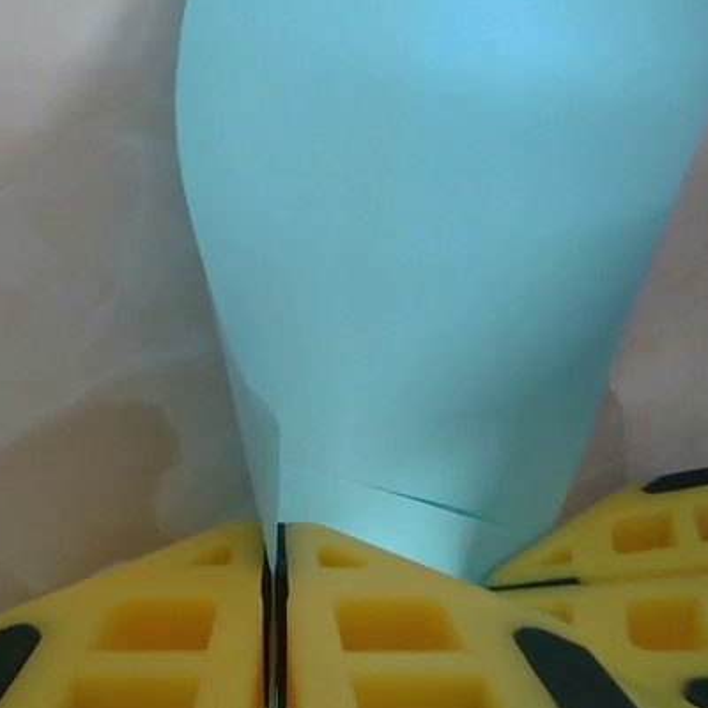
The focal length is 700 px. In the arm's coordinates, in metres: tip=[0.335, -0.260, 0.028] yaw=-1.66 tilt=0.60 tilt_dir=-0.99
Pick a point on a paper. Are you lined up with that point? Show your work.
Paper: pixel (443, 207)
Spot straight below the gripper: (237, 521)
Offset right in the image ≈ 0.036 m
Offset up in the image ≈ 0.047 m
Image right, in the arm's axes = (cos(yaw), sin(yaw)) = (cos(-1.66), sin(-1.66)) = (-0.089, -0.996)
Image up, in the arm's axes = (-sin(yaw), cos(yaw)) = (0.996, -0.089)
Move = offset right × image right + offset up × image up = 0.036 × (-0.089, -0.996) + 0.047 × (0.996, -0.089) = (0.044, -0.040) m
Goal = tip + move = (0.335, -0.260) + (0.044, -0.040) = (0.379, -0.300) m
Distance to move = √(0.044² + (-0.040)²) = 0.059 m
Lined up (within 0.02 m)? 0.059 ≥ 0.02, so no
